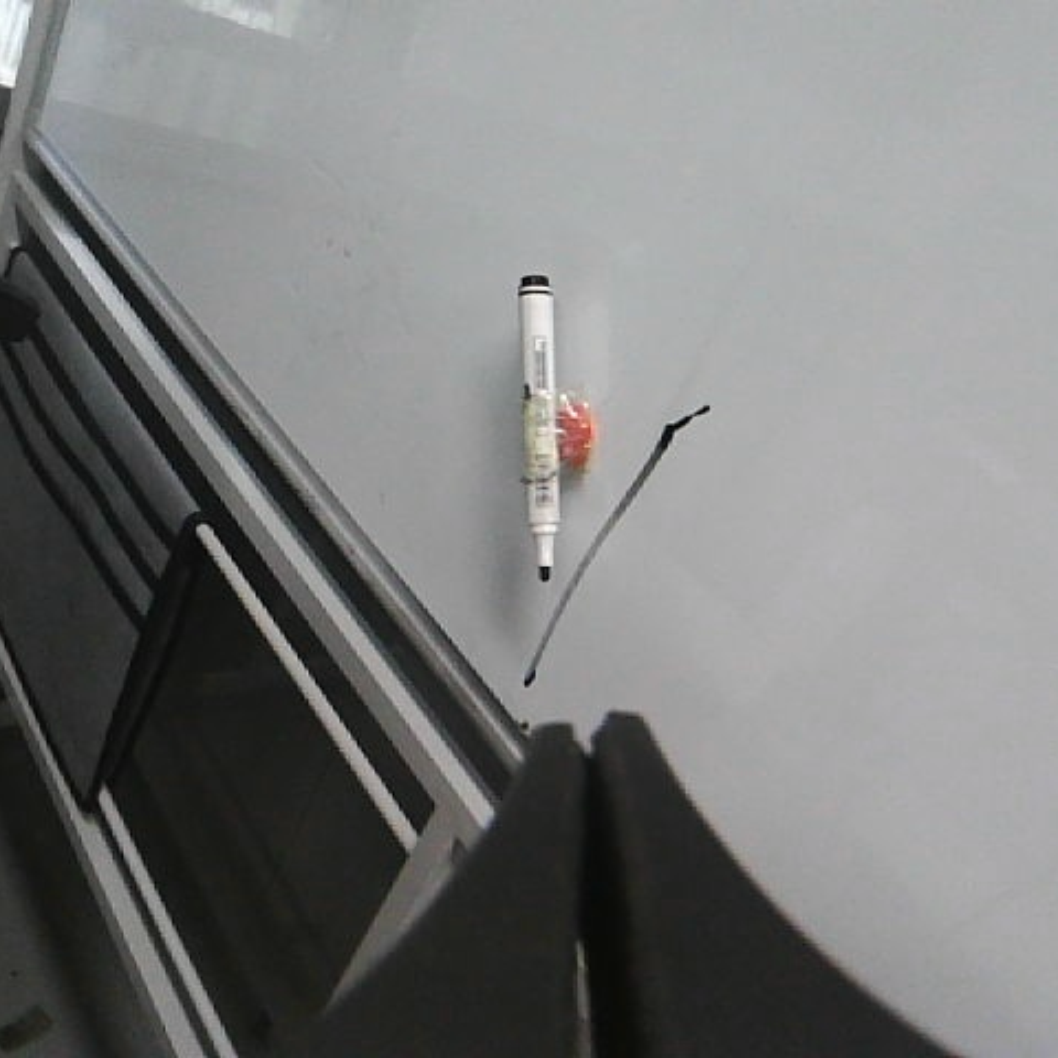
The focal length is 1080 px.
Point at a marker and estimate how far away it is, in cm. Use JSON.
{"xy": [534, 292], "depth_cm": 47.6}
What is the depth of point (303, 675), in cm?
64.5
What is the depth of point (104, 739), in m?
0.817
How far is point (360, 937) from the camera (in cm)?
62.5
